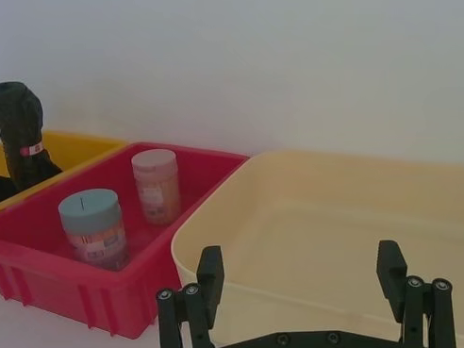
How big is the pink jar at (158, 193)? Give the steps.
True span: about 8.9 cm
Edge pixels: (152, 150), (163, 224)
Span in the image = sqrt((163 - 152)^2 + (224 - 150)^2) = 75 px
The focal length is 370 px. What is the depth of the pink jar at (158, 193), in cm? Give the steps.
Depth = focal length * true span / span in the image = 370 * 8.9 / 75 = 43.9 cm
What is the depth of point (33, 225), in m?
0.372
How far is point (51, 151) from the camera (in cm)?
55.3
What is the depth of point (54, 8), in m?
0.480
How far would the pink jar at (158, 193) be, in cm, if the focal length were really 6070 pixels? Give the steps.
Depth = focal length * true span / span in the image = 6070 * 8.9 / 75 = 720.3 cm
